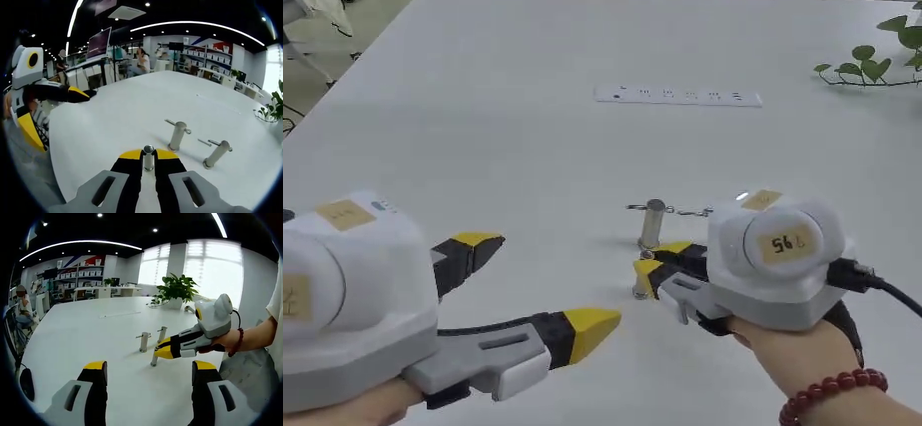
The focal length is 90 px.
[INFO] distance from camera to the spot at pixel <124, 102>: 34.5 cm
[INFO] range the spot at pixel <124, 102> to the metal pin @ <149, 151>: 26.3 cm
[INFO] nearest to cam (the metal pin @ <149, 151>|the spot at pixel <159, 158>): the spot at pixel <159, 158>
